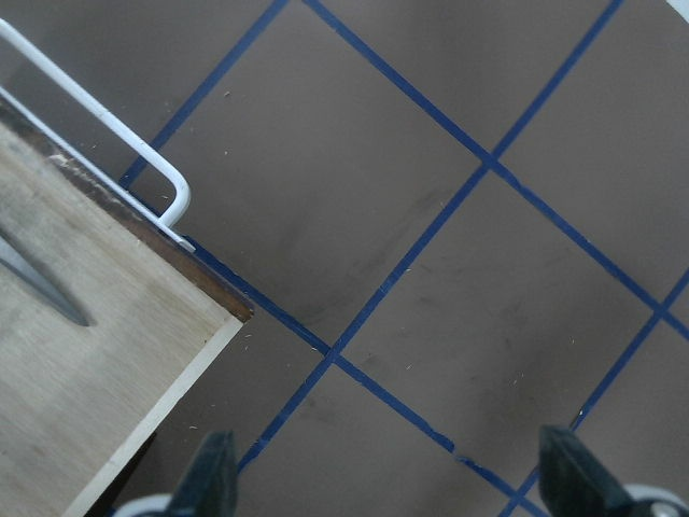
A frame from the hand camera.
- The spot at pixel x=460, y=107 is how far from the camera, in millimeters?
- 470 millimeters
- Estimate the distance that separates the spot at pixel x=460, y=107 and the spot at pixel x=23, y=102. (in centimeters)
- 38.8 centimeters
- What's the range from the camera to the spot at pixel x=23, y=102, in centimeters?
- 42.9 centimeters
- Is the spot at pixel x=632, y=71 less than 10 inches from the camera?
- No
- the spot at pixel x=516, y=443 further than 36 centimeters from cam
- Yes
